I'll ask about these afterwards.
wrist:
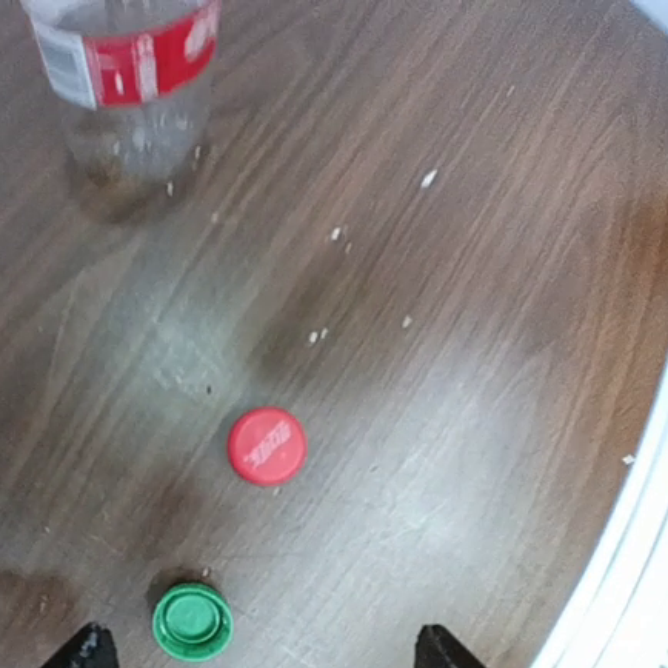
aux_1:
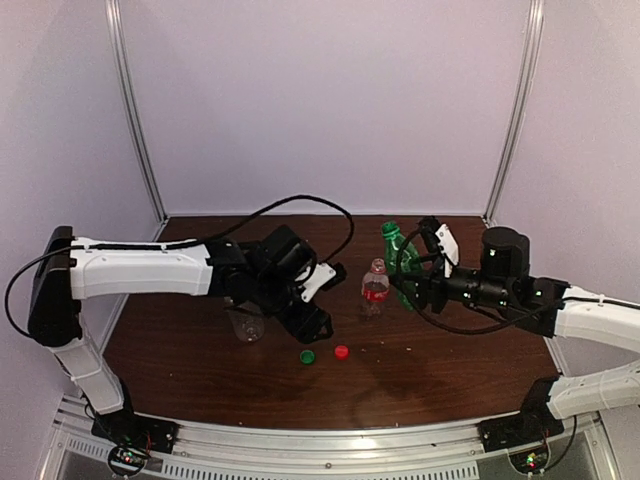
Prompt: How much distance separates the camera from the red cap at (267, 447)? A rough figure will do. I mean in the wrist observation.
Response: 19 centimeters.

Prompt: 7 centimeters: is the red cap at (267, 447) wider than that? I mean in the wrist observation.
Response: No.

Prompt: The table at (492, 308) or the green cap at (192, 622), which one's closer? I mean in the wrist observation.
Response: The green cap.

